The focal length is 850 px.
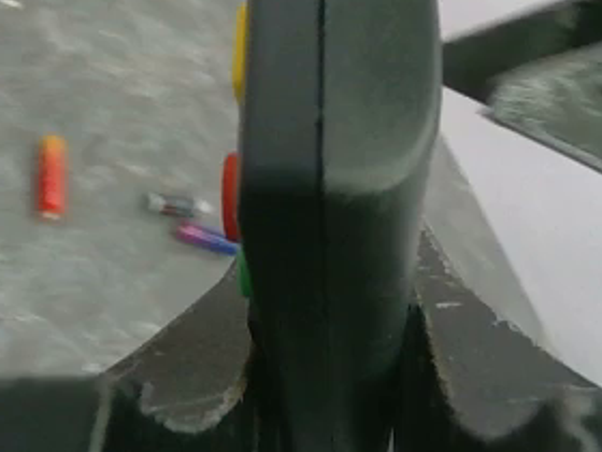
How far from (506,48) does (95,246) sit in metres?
0.213

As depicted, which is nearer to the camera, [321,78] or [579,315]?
[321,78]

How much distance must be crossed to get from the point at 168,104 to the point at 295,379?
1.443 feet

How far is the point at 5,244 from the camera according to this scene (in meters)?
0.368

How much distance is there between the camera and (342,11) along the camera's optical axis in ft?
0.192

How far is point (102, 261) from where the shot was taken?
406mm

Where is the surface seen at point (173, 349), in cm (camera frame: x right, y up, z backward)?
(-1.3, -1.2, -8.8)

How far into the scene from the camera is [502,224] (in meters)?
0.840

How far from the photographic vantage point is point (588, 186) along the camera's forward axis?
2.612ft

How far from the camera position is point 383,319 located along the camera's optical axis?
74 mm

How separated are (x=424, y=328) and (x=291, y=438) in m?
0.019

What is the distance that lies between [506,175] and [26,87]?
538mm

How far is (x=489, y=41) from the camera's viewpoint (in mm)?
308

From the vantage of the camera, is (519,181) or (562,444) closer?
(562,444)

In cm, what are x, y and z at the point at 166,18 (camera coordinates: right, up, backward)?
(-8.8, 13.6, -54.7)

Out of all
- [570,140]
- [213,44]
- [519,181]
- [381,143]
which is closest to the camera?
[381,143]

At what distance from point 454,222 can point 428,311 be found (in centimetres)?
67.0

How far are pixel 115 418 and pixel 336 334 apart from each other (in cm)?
3.8

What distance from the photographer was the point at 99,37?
484 mm

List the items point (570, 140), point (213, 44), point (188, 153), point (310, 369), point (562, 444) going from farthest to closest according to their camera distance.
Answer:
1. point (213, 44)
2. point (188, 153)
3. point (570, 140)
4. point (310, 369)
5. point (562, 444)

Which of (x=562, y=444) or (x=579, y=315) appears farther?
(x=579, y=315)

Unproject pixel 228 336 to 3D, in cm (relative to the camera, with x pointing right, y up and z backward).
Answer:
(-0.7, -1.1, -9.1)

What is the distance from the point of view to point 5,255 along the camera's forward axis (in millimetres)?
366
